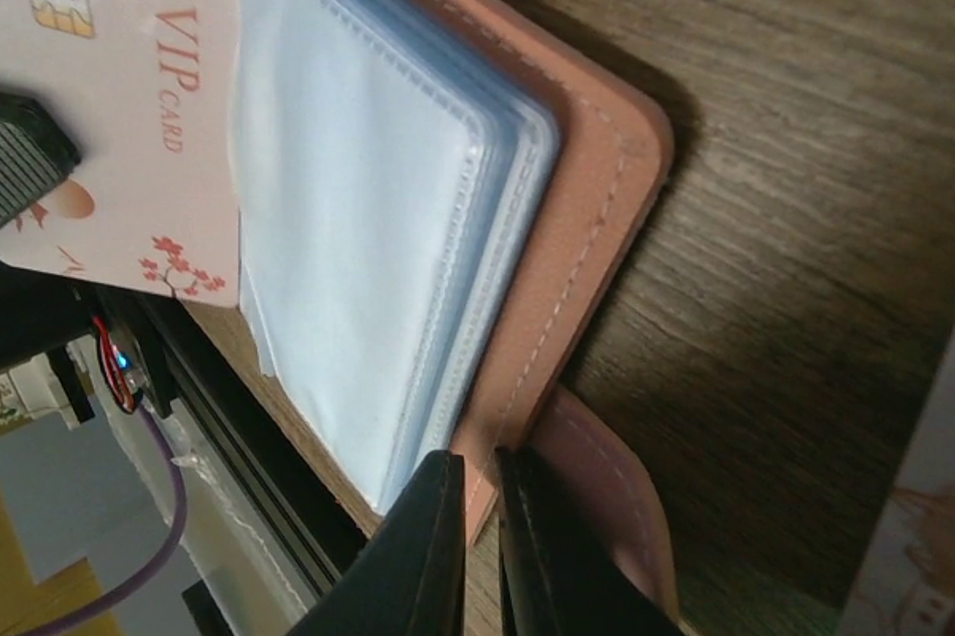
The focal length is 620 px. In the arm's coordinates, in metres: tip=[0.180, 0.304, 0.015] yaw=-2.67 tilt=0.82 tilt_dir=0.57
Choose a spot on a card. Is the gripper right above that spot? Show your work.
Card: at (113, 32)
Going straight down, the gripper lands at: (482, 486)
Error right in the image ≈ -0.068 m
Error up in the image ≈ 0.060 m
Image right, in the arm's axes = (cos(yaw), sin(yaw)) = (cos(-2.67), sin(-2.67)) = (-0.891, -0.454)
Image up, in the arm's axes = (-sin(yaw), cos(yaw)) = (0.454, -0.891)
Move = error right × image right + error up × image up = -0.068 × (-0.891, -0.454) + 0.060 × (0.454, -0.891) = (0.088, -0.023) m
Target = tip + move = (0.180, 0.304) + (0.088, -0.023) = (0.268, 0.281) m
Distance to move = √(0.088² + (-0.023)²) = 0.091 m
Lined up (within 0.02 m)? 0.091 ≥ 0.02, so no
